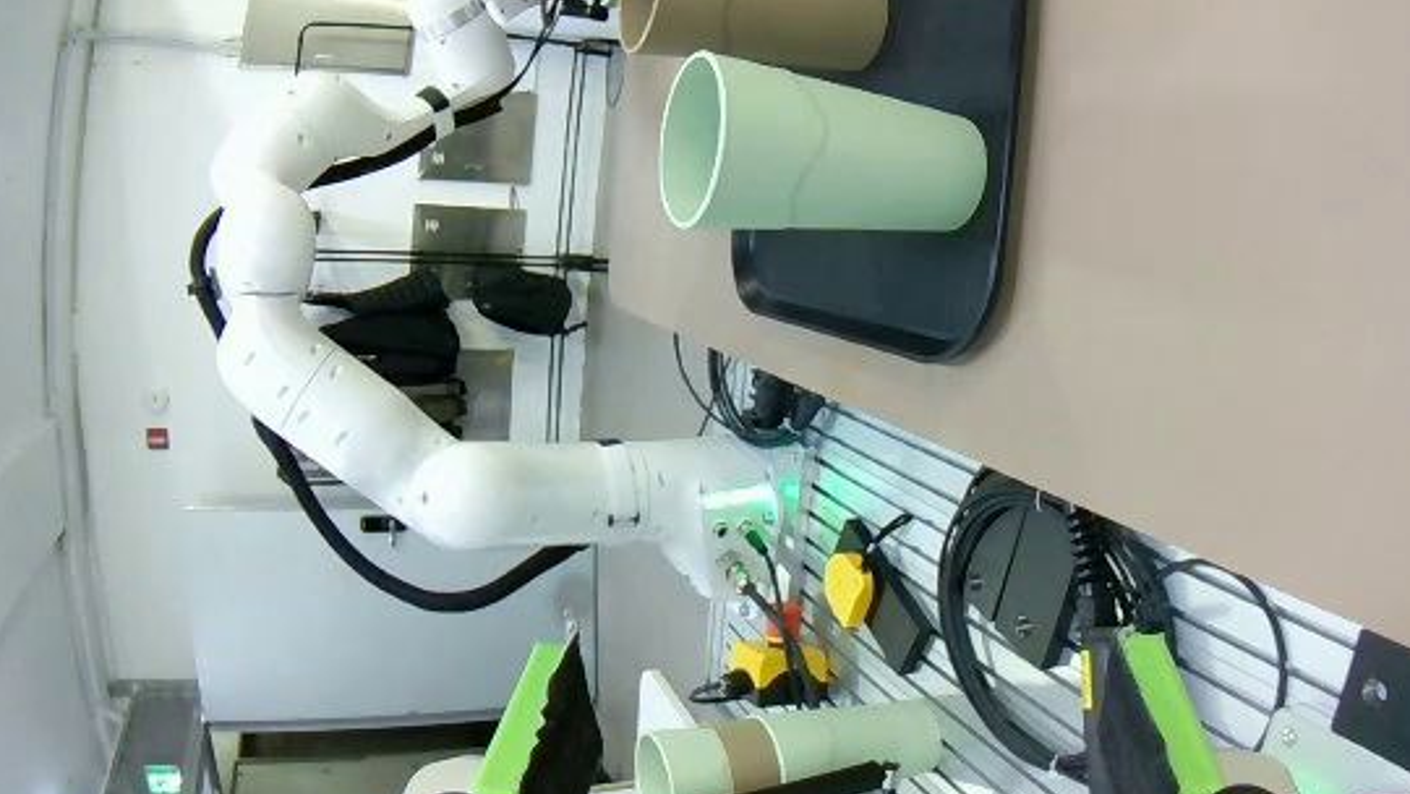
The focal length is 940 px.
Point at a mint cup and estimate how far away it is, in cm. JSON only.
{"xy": [771, 150], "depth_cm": 42.4}
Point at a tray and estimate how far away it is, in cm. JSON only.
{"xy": [909, 293], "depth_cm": 56.5}
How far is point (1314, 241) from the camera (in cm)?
32.1
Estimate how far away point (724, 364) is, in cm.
108.2
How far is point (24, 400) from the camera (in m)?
2.740
